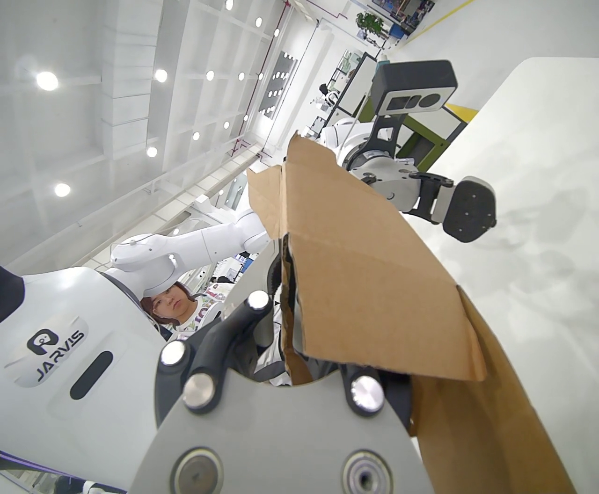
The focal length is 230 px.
In this image, the depth of the point at [83, 213] is roughly 362.2 cm.
The Euclidean distance from the point at [515, 35] to the point at [387, 352] measures 218.3 cm.
The depth at the point at [498, 310] is 23.4 cm.
